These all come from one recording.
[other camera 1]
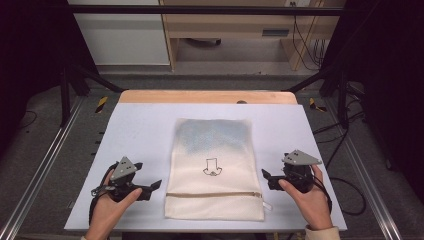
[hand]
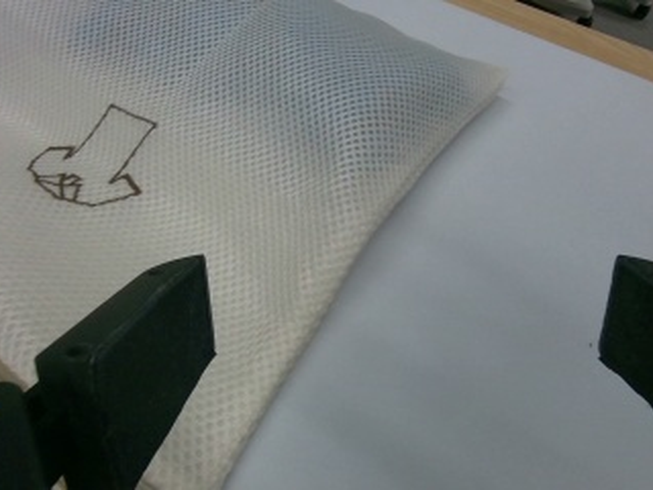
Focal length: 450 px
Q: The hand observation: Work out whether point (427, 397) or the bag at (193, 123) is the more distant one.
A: the bag at (193, 123)
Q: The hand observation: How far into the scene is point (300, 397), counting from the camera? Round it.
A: 17 cm
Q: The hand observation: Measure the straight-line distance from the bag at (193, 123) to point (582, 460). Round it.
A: 24 cm
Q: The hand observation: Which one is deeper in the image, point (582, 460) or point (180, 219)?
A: point (180, 219)
